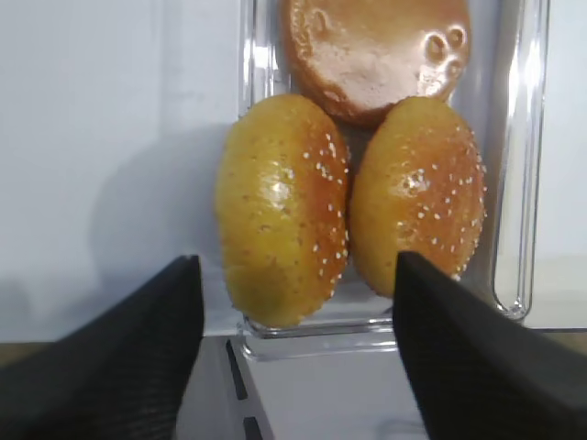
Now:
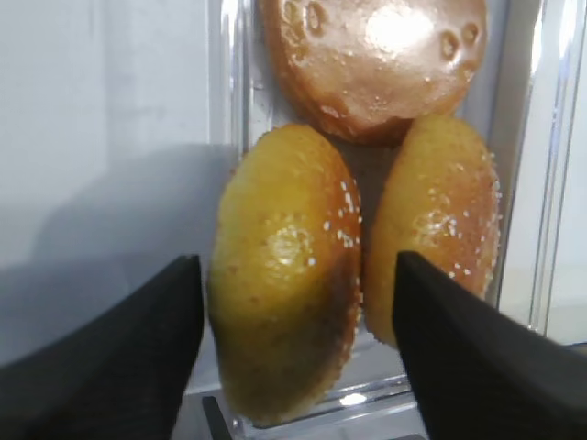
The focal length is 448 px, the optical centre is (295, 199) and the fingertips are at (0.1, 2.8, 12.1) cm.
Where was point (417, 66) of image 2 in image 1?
[409, 62]
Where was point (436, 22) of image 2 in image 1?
[425, 27]
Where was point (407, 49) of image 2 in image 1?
[400, 49]
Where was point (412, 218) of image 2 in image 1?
[386, 166]
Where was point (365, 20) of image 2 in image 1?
[363, 25]
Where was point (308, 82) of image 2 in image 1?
[313, 72]
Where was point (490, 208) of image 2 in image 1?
[464, 171]
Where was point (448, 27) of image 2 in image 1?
[435, 31]
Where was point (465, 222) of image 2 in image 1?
[434, 173]
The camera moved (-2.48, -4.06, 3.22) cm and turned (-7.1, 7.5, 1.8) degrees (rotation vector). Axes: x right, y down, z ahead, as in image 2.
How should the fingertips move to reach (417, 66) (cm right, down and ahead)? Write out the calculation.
Same point in image 1: (409, 62)
Lens distortion: small
Without the rotation = (409, 62) rotated by (7.1, -7.5, -1.8) degrees = (347, 0)
Shift in x = 347 - 417 = -70 px
Pixels from centre = 347 - 295 = 52 px
Depth = (focal length × move right - pixels from centre × move ahead) / shift = (448 × (-2.48) - 52 × 3.22) / (-70) = (-1111.04 - 167.44) / (-70) = -1278.48 / (-70) = 18.3 cm
Right of the camera = (x - centre x) × depth / focal length = (417 - 295) × 18.3 / 448 = 5.0 cm
Down from the camera = (y - centre y) × depth / focal length = (66 - 199) × 18.3 / 448 = -5.4 cm
Offset = (right, down, depth) - fingertips = (5.0, -5.4, 18.3) - (0.1, 2.8, 12.1) = (4.9, -8.2, 6.2) cm
If I closed now, would that point be between the fingertips? no
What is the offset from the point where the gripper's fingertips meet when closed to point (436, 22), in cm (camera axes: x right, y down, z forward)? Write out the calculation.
Same point in image 1: (425, 27)
Lens distortion: small
Without the rotation = (425, 27) rotated by (7.1, -7.5, -1.8) degrees = (362, -37)
Shift in x = 362 - 436 = -74 px
Pixels from centre = 362 - 295 = 67 px
Depth = (focal length × move right - pixels from centre × move ahead) / shift = (448 × (-2.48) - 67 × 3.22) / (-74) = (-1111.04 - 215.74) / (-74) = -1326.78 / (-74) = 17.9 cm
Right of the camera = (x - centre x) × depth / focal length = (436 - 295) × 17.9 / 448 = 5.6 cm
Down from the camera = (y - centre y) × depth / focal length = (22 - 199) × 17.9 / 448 = -7.1 cm
Offset = (right, down, depth) - fingertips = (5.6, -7.1, 17.9) - (0.1, 2.8, 12.1) = (5.5, -9.9, 5.8) cm
If I closed now, would that point be between the fingertips? no
